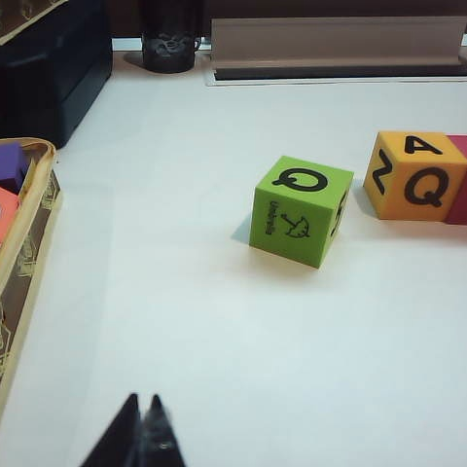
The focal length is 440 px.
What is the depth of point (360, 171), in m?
0.400
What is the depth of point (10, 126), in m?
0.402
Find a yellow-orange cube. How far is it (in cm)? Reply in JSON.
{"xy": [417, 175], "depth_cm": 31.8}
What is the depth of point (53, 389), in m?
0.229
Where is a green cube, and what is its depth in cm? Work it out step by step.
Location: (300, 210)
Edges: (283, 256), (310, 161)
Apparent size = √((310 − 283)² + (256 − 161)²) = 99 px
Physical size ≈ 6.9 cm
Distance from the camera = focal length × physical size ÷ apparent size = 440 × 6.9 ÷ 99 = 30.7 cm
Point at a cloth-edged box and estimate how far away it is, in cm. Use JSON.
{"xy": [12, 282], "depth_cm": 24.6}
